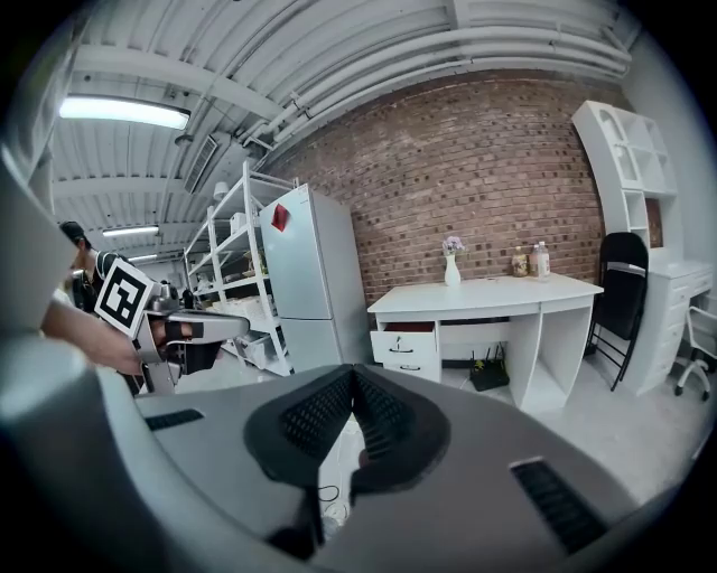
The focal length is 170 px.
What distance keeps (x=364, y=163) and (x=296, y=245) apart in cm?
98.9

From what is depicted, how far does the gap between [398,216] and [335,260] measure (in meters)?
0.634

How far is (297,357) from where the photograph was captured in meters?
1.246

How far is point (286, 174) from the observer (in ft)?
5.748

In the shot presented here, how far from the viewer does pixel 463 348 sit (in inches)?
45.09

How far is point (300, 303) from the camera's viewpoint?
1099mm

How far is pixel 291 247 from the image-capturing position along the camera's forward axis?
1.044m

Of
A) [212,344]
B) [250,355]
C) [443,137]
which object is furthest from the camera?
[250,355]

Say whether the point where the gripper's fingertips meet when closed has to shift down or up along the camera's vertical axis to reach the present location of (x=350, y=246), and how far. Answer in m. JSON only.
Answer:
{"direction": "up", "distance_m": 0.352}

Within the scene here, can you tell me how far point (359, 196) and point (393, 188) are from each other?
12.58 inches

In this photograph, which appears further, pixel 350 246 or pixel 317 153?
pixel 317 153

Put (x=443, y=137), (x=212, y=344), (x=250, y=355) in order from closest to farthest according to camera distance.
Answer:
(x=212, y=344) → (x=443, y=137) → (x=250, y=355)

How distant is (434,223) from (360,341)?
3.621ft

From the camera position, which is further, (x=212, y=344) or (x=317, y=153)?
(x=317, y=153)

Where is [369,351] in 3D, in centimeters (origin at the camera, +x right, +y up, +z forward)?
(10.4, -62.7, 148.6)

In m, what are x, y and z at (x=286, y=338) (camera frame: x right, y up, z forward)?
(-0.570, -0.439, 1.258)

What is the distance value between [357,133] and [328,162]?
40.1 cm

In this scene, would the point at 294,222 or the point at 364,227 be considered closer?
the point at 294,222

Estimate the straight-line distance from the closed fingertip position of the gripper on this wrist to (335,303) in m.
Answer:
0.985

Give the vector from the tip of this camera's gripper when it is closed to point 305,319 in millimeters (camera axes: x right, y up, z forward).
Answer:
(-350, -191, 1003)

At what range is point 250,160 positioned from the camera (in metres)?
1.684

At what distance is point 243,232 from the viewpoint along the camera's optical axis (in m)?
1.201

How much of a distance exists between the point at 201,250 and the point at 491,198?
4.143 metres

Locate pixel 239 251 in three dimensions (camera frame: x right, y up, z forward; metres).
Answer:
(-1.491, 0.409, 1.860)

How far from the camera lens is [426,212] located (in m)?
1.189

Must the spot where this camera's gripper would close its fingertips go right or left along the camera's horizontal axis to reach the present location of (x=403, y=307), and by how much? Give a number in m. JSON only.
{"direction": "right", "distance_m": 0.241}

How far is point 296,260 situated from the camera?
1045 millimetres
